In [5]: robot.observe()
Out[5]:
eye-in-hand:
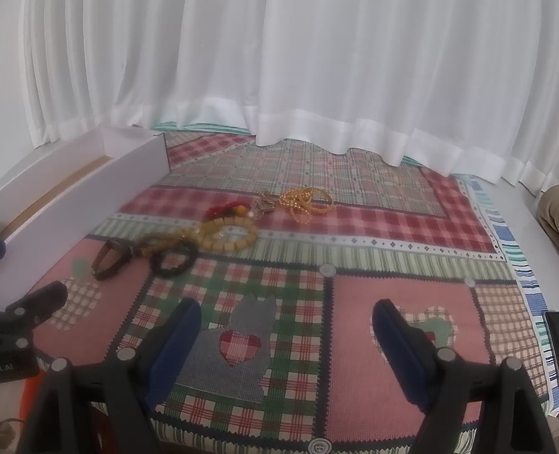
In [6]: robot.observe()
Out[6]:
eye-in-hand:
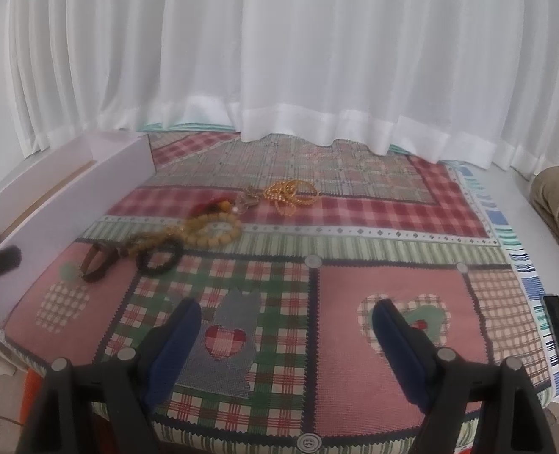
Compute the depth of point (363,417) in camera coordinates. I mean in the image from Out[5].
20.8 cm
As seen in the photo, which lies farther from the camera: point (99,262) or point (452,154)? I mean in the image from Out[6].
Point (452,154)
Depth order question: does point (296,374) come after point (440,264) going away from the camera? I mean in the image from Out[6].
No
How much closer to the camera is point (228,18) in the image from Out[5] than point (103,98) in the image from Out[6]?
10.2 cm
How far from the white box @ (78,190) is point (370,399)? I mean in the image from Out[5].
52.4 cm
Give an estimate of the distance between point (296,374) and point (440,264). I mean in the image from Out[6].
27.8 cm
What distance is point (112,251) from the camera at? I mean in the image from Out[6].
35.2 cm
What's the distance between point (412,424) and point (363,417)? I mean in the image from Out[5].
6.1 cm
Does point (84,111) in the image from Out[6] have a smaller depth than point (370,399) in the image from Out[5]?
No
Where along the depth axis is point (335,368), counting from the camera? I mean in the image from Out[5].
25.4 cm
